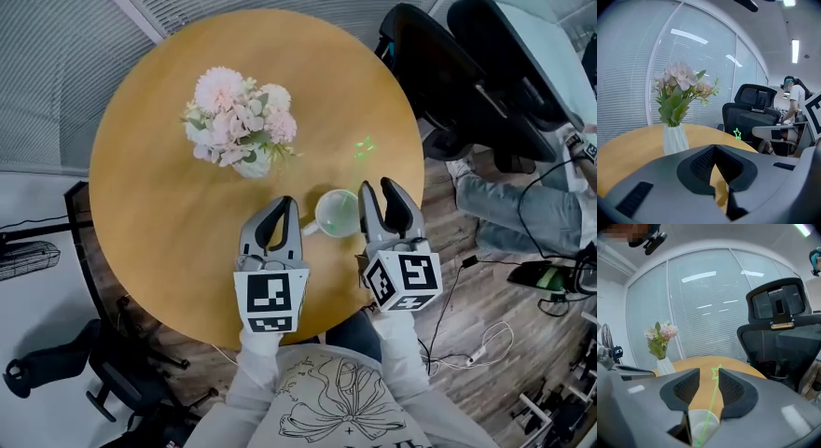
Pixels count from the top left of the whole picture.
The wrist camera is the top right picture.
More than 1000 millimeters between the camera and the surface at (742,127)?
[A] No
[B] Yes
[A]

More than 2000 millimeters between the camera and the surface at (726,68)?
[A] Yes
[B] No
[B]

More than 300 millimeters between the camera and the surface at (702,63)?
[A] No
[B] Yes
[B]

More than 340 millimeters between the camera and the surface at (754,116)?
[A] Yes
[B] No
[A]

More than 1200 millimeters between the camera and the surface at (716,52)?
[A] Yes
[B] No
[B]

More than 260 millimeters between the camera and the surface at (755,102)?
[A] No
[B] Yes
[B]

